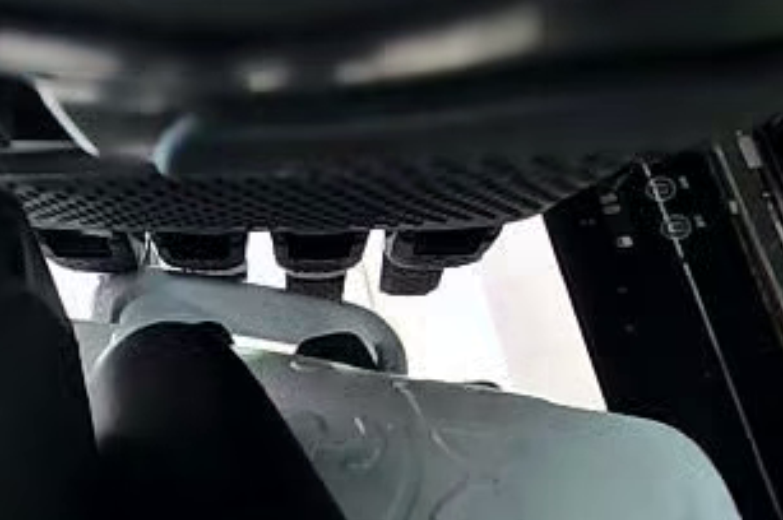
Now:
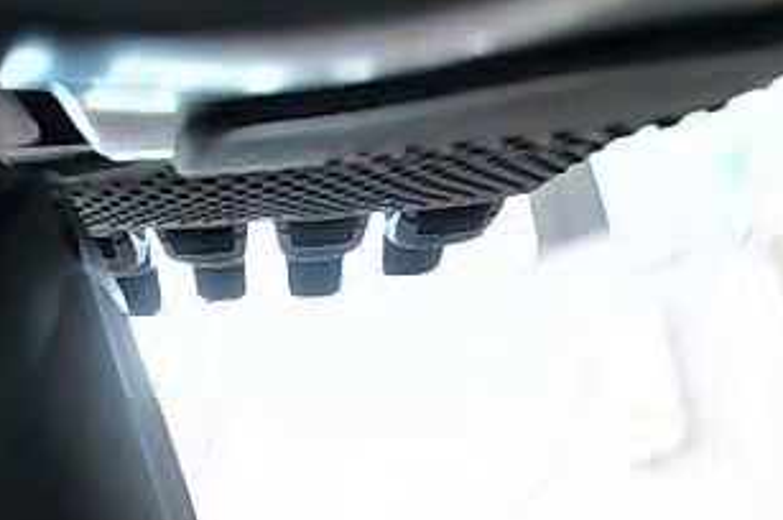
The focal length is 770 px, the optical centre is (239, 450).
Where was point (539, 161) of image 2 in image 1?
on the gripper
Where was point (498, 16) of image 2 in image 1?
on the gripper
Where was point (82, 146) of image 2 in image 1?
on the gripper
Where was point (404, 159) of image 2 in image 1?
on the gripper
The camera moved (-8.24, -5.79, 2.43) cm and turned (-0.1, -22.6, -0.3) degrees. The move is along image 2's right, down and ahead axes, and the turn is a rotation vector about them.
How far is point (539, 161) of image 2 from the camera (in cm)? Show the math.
Match in image 1: it moves with the camera, so can't triangulate
Depth by eye ≈ 6.6 cm
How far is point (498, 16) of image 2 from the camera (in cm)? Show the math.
Match in image 1: it moves with the camera, so can't triangulate
Depth by eye ≈ 4.5 cm
